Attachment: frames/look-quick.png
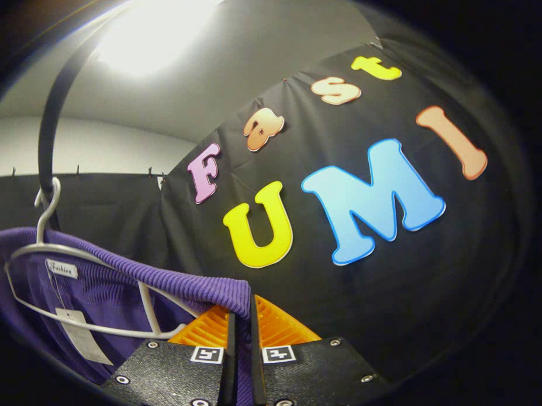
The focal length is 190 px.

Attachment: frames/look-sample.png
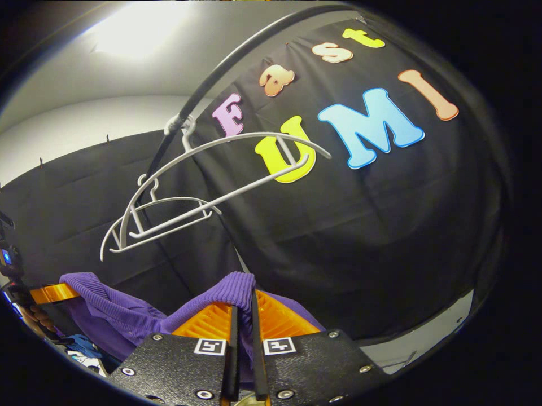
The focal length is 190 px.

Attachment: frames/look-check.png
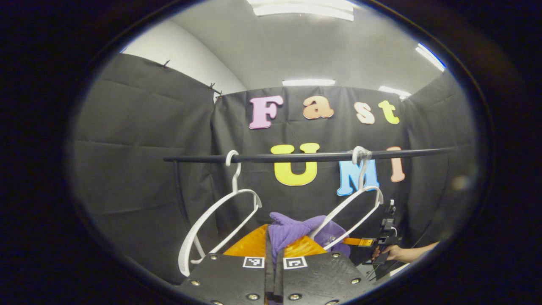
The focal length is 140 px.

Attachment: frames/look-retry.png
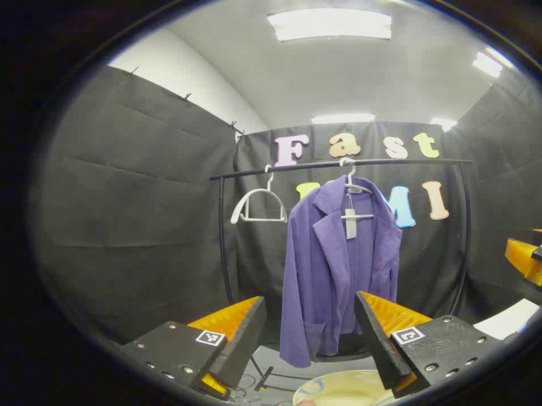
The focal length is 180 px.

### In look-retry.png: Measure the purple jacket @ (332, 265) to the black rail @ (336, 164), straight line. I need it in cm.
34.7 cm

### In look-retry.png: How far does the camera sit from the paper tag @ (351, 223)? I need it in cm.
It's 49.1 cm away.

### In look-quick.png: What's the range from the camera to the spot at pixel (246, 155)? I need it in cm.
The depth is 81.2 cm.

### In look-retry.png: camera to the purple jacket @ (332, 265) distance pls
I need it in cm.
About 37.6 cm.

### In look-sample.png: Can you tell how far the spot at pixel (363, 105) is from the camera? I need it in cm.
That's 44.5 cm.

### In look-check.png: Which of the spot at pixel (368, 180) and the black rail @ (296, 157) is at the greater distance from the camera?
The spot at pixel (368, 180) is further away.

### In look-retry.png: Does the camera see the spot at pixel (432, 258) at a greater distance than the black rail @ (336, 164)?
yes

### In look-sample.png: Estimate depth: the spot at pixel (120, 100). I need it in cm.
Estimated at 137.3 cm.

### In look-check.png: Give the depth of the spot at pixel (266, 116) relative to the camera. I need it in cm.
About 105.1 cm.

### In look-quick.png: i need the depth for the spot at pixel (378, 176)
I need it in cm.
It's 47.7 cm away.

